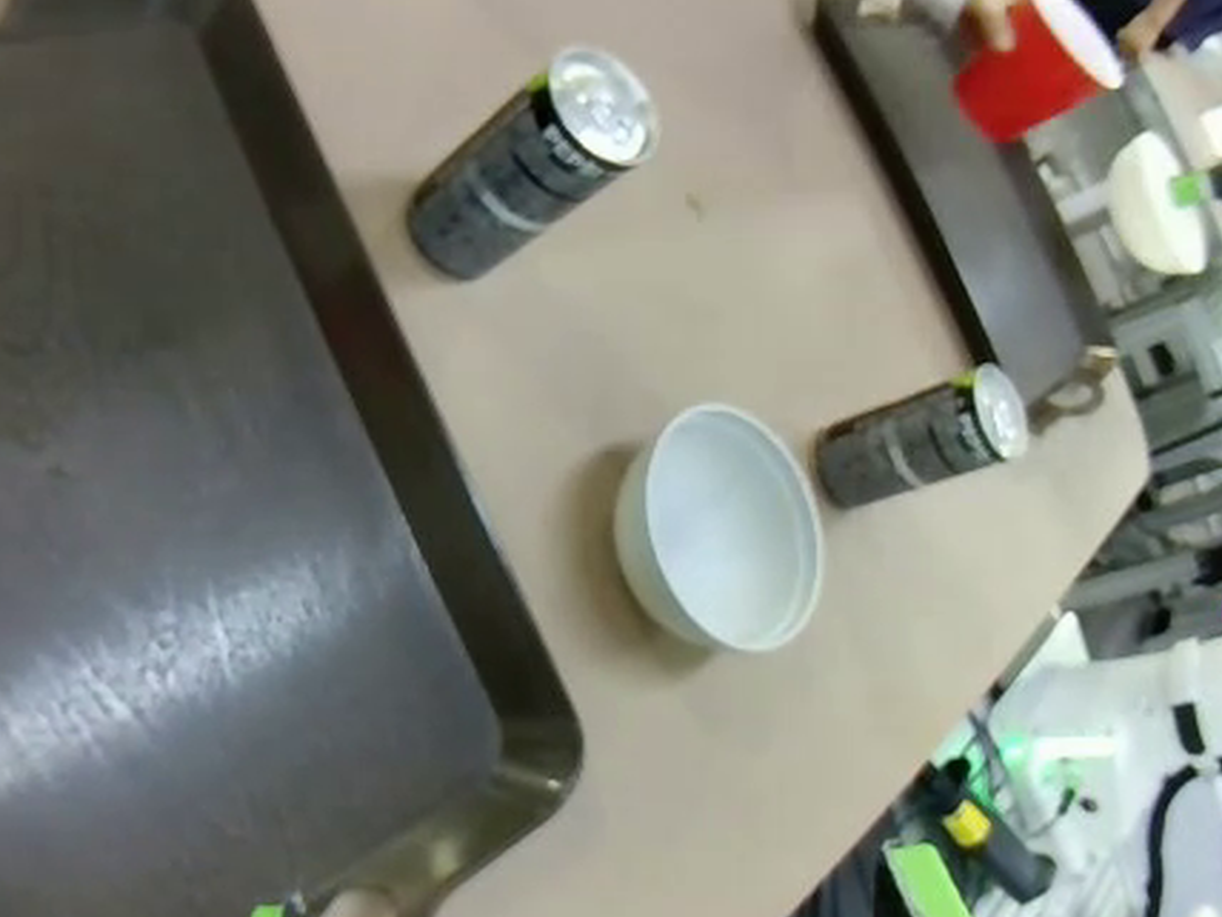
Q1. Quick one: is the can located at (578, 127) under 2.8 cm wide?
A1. nope

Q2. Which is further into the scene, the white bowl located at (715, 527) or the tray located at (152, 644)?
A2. The white bowl is the farther one.

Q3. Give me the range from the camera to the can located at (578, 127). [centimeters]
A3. Somewhere near 35.8 cm.

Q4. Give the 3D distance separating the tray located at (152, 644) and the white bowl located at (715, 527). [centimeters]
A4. I get 28.0 cm.

